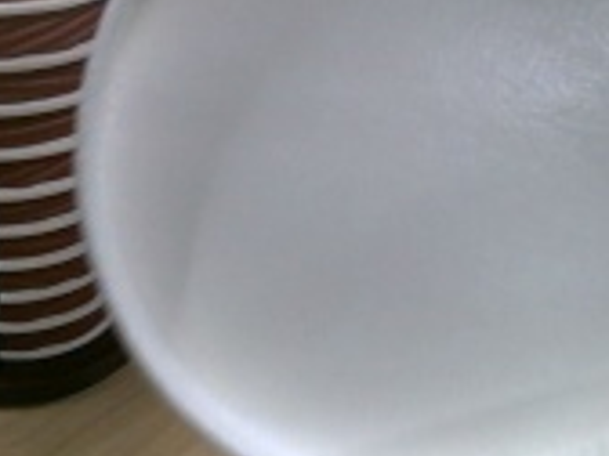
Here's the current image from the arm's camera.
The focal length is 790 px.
Prompt: Compared with pixel 295,294, is pixel 63,132 farther from the camera? Return a boolean.
Response: true

Prompt: How far off is pixel 204,27 from pixel 63,132? [millimeters]
Response: 155 mm

Prompt: Straight-line distance, pixel 295,294 to pixel 335,237? [millimeters]
Response: 9 mm

Prompt: Find the distance between pixel 396,66 and the camera. [millimeters]
Response: 88 mm

